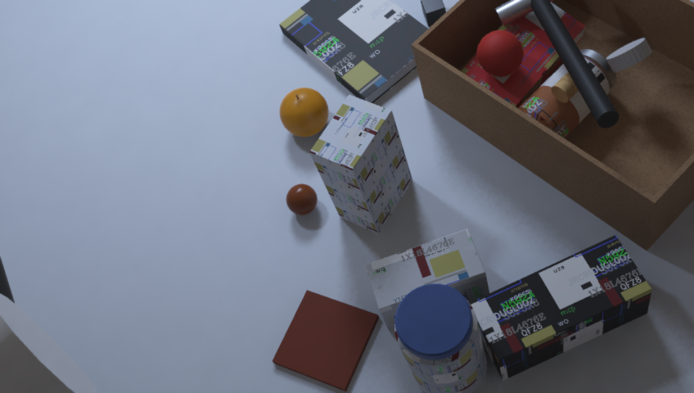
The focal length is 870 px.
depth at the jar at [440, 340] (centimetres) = 90.0
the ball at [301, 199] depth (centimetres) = 116.2
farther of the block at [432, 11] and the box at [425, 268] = block
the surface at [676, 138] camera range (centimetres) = 112.5
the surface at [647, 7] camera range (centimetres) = 114.7
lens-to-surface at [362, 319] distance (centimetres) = 108.8
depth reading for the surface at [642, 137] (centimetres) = 113.7
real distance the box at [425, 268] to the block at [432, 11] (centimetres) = 44.4
